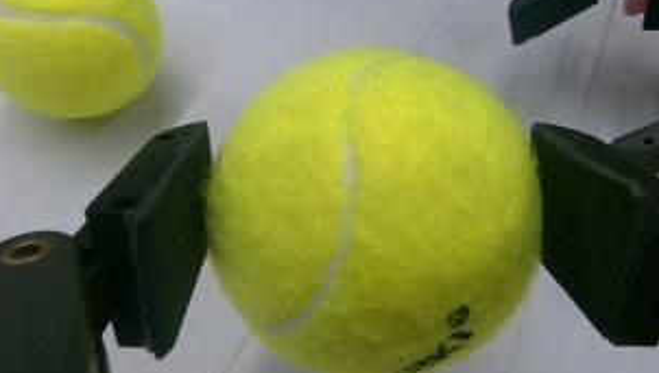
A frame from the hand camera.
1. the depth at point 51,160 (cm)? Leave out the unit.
18.9
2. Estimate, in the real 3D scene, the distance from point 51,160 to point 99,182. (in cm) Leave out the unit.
2.2
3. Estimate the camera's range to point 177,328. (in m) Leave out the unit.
0.090
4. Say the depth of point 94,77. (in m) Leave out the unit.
0.167
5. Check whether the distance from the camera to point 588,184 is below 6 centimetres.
Nope
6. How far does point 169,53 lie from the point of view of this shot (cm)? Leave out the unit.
22.6
